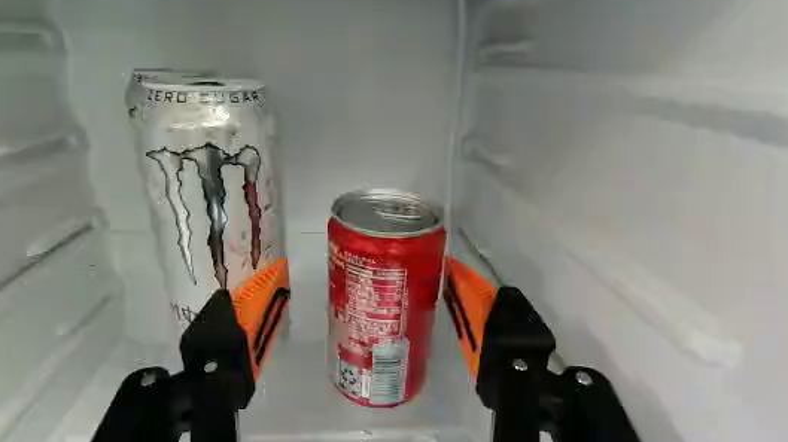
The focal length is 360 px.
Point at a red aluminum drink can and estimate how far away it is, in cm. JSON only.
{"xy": [386, 232], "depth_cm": 15.3}
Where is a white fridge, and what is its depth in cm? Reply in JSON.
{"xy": [608, 113], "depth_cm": 17.7}
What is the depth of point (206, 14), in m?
0.310
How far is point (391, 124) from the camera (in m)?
0.358
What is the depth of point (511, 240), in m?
0.271
